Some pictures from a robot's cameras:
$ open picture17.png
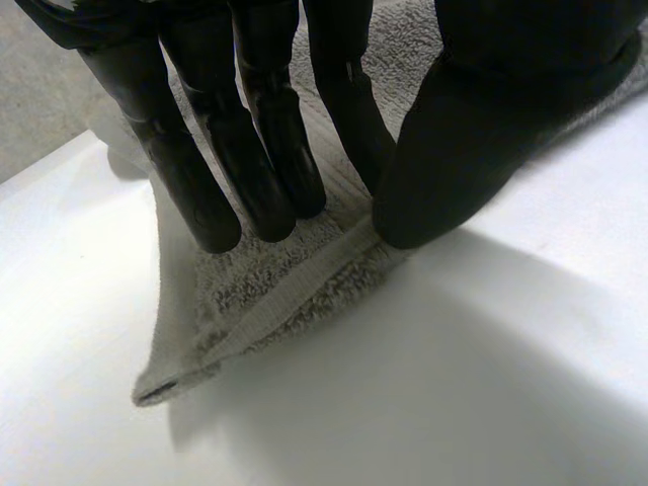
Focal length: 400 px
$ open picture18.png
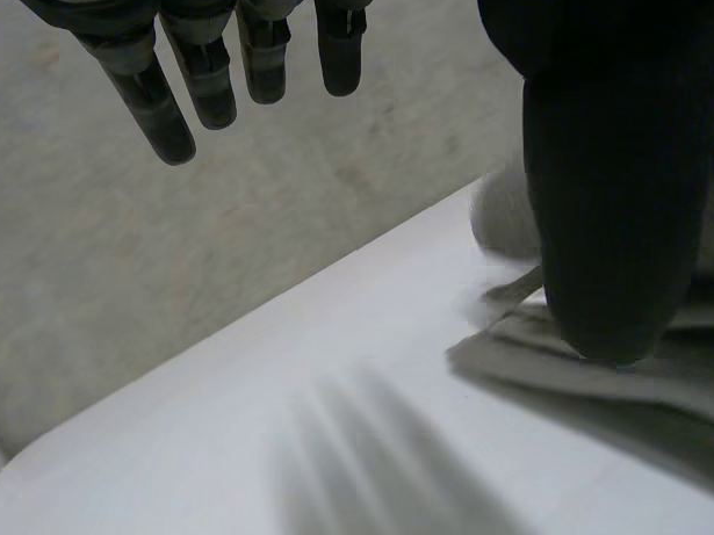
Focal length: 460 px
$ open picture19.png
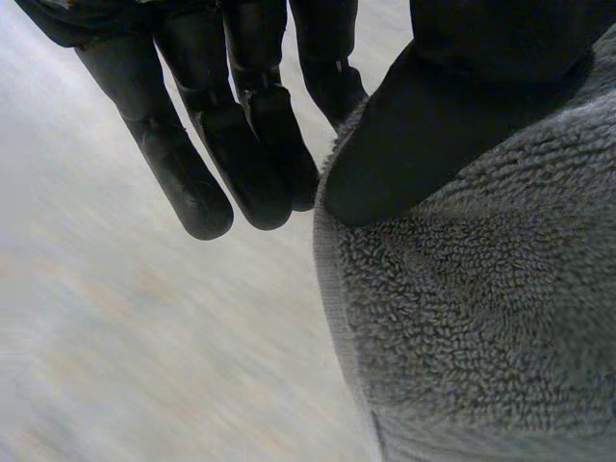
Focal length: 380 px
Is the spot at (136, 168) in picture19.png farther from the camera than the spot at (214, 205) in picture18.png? No
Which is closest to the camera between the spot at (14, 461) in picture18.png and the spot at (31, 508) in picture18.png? The spot at (31, 508) in picture18.png
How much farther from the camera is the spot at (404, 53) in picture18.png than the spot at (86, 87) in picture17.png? 14.5 cm
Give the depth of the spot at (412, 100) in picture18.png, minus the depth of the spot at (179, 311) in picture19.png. 20.3 cm
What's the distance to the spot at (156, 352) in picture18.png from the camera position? 64.4 cm
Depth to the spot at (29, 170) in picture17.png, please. 52.2 cm
